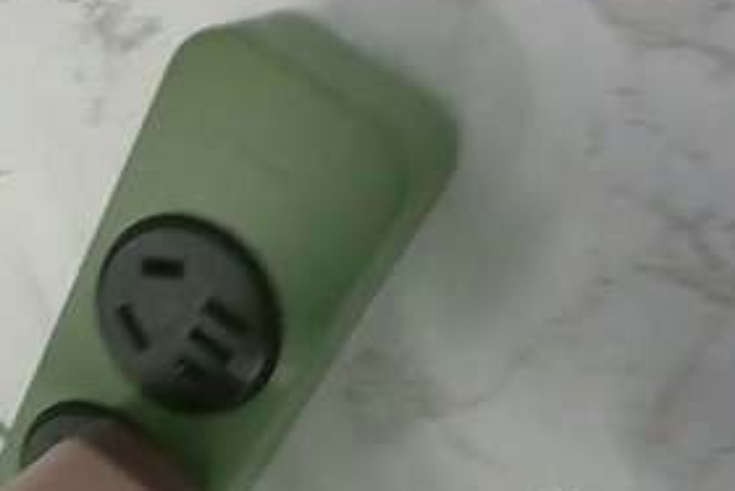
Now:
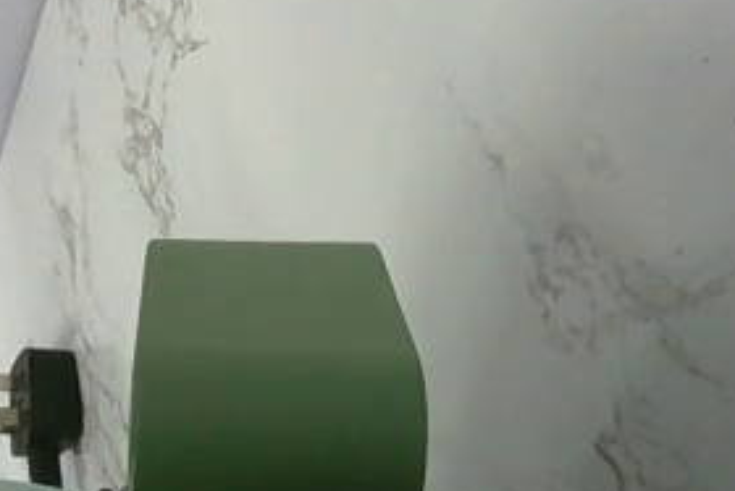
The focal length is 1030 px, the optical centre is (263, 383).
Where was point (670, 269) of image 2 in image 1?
[449, 384]
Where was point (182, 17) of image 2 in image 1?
out of view
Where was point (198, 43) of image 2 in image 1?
out of view
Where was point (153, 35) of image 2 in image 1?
out of view
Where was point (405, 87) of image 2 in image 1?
hidden
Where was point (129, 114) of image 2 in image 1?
out of view
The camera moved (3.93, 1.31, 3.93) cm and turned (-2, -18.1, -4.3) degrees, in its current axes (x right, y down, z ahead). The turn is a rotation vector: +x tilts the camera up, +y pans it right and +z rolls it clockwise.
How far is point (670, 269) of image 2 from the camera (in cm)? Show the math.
In image 1: (449, 384)
Lens distortion: small
Without the rotation = (449, 384) rotated by (2, 18.1, 4.3) degrees = (819, 375)
Shift in x = 819 - 670 = 149 px
Pixels from centre = 819 - 263 = 556 px
Depth = (focal length · move right - pixels from centre · move ahead) / shift = (1030 · 3.93 - 556 · 3.93) / 149 = (4047.9 - 2185.08) / 149 = 1862.82 / 149 = 12.5 cm
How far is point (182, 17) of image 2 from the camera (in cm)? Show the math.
In image 1: out of view, so can't triangulate
Depth by eye ≈ 26.1 cm
